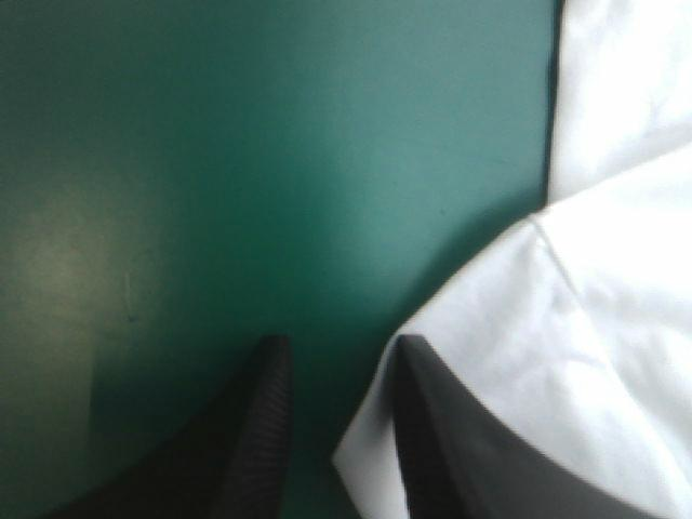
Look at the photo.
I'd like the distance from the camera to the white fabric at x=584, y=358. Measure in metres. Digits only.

0.126

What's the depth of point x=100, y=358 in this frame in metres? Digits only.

0.122

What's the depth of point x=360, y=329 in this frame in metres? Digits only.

0.126

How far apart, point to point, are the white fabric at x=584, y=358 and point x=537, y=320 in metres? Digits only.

0.015

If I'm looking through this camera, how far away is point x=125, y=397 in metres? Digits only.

0.123

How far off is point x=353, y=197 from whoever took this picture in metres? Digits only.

0.124

